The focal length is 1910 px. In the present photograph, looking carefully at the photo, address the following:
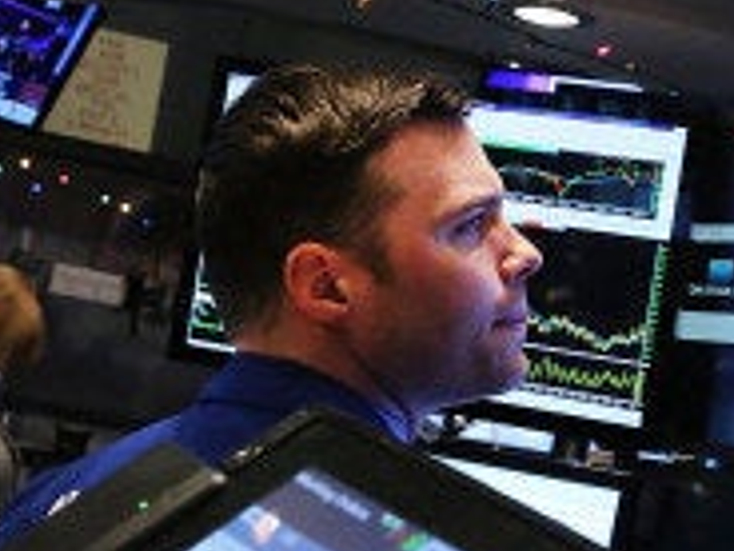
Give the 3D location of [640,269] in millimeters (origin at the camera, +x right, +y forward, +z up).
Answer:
(385, 2686, 9)

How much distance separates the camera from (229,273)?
2.25m

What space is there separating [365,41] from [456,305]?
20.3 ft

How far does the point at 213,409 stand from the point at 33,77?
18.8 ft

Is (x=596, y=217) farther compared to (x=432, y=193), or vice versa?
(x=596, y=217)

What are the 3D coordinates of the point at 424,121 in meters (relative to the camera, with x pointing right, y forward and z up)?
(0.07, 2.17, 0.17)

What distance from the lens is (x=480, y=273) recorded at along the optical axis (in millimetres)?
2109

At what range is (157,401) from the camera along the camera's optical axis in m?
8.80

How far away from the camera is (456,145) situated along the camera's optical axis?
2.17 metres

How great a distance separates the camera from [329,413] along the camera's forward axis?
108 centimetres

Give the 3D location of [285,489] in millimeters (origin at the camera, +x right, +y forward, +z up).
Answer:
(-44, 1032, -115)

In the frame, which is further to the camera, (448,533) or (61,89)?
(61,89)

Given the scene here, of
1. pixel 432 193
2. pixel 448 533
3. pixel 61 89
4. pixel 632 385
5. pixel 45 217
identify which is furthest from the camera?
pixel 45 217

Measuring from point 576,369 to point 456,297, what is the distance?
68 cm

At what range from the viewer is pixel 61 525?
899mm

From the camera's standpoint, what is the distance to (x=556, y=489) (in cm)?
271

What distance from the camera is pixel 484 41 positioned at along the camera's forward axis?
242 inches

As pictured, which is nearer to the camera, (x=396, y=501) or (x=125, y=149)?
(x=396, y=501)

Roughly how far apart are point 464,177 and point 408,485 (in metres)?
1.14

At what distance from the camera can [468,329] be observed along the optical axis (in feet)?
6.88

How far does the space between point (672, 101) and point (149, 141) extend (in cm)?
659

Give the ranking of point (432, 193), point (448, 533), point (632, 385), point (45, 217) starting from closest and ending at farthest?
1. point (448, 533)
2. point (432, 193)
3. point (632, 385)
4. point (45, 217)
